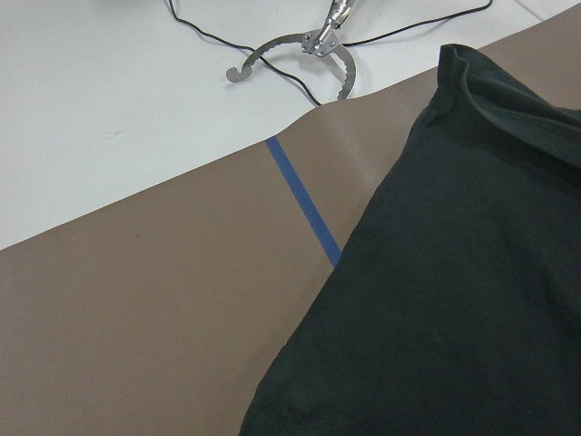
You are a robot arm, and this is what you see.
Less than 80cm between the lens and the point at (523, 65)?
Yes.
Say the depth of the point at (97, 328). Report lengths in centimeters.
29.9cm.
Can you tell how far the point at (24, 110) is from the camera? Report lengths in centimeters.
58.2cm.
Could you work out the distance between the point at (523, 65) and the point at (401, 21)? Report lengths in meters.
0.252m.
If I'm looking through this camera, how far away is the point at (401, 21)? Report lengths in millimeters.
577mm.
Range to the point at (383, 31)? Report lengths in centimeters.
57.1cm.
